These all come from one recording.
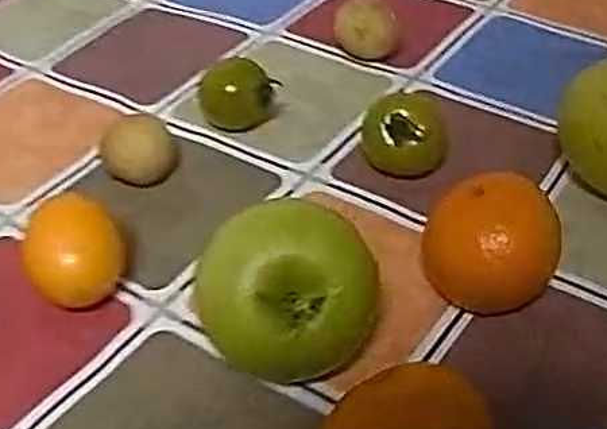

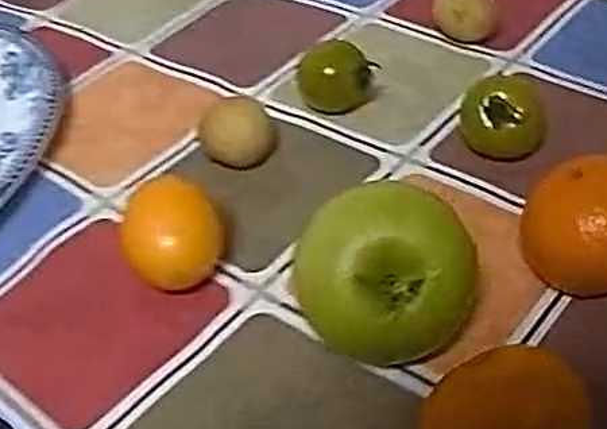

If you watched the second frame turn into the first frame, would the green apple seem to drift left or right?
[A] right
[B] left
[B]
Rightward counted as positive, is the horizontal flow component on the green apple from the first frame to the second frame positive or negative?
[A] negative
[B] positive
[B]
